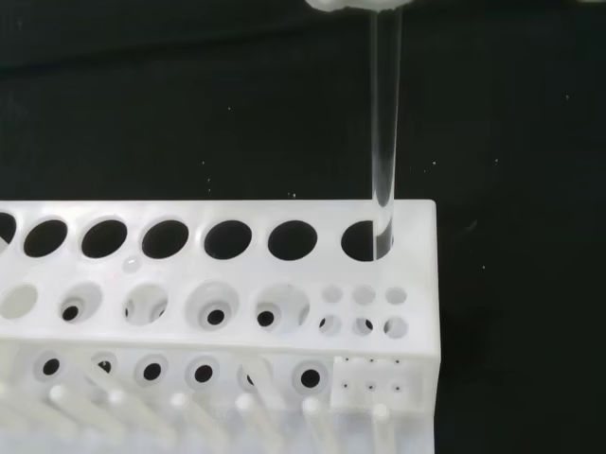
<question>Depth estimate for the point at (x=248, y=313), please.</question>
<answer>23.2 cm</answer>
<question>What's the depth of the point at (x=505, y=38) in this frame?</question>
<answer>42.9 cm</answer>
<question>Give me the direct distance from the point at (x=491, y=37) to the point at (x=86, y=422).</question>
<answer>37.0 cm</answer>
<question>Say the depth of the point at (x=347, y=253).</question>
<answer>25.5 cm</answer>
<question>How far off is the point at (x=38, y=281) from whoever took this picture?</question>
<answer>25.4 cm</answer>
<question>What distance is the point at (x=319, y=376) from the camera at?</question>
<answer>30.5 cm</answer>
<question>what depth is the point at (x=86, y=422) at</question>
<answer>28.0 cm</answer>
